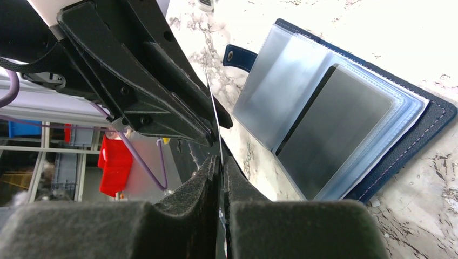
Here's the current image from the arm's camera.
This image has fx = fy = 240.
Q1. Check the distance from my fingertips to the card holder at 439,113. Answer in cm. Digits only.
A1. 12

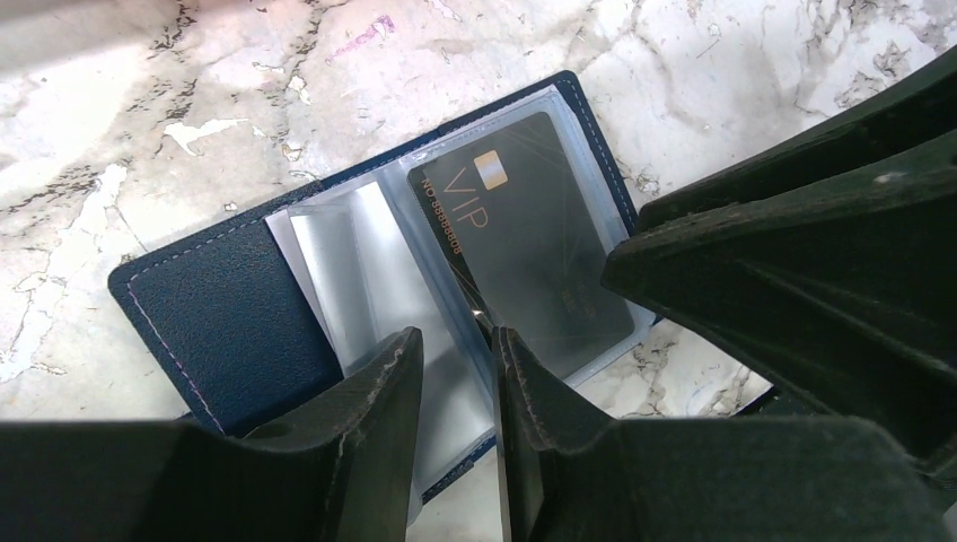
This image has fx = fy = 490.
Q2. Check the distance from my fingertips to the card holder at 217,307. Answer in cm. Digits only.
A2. 7

